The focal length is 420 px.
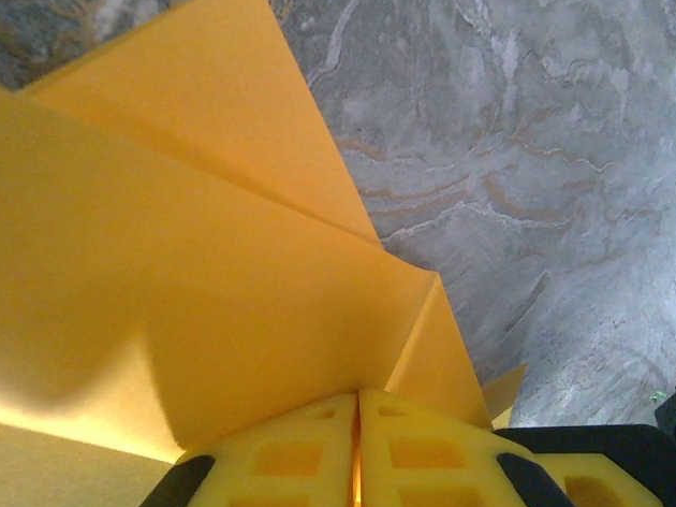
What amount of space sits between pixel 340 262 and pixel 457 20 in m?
0.053

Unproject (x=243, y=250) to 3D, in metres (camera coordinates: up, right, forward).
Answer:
(0.000, -0.014, 0.064)

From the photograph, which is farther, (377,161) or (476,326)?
(476,326)

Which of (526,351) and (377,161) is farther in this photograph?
(526,351)

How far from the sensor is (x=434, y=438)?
69 millimetres

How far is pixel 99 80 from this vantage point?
4.9cm

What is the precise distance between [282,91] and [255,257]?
0.083 feet

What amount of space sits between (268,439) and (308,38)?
2.53 inches

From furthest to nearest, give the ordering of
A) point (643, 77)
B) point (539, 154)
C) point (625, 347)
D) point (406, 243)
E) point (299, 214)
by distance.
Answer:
point (625, 347), point (643, 77), point (539, 154), point (406, 243), point (299, 214)

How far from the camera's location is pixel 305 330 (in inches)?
2.97

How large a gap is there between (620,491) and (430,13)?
10.0 cm

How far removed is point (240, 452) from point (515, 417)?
4.51 inches

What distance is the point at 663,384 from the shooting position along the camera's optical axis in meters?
0.271

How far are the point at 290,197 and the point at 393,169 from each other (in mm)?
24

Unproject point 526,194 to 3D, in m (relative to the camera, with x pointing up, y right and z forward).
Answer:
(0.016, 0.051, 0.112)

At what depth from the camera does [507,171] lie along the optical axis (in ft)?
0.341

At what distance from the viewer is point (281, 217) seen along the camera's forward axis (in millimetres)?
67

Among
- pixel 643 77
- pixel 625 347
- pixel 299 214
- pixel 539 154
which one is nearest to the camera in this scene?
pixel 299 214

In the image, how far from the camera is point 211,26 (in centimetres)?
5.5

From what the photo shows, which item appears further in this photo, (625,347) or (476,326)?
(625,347)

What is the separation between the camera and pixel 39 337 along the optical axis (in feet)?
0.170

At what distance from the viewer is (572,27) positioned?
0.105 metres

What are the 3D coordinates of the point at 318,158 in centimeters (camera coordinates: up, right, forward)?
(1.6, -0.3, 6.9)
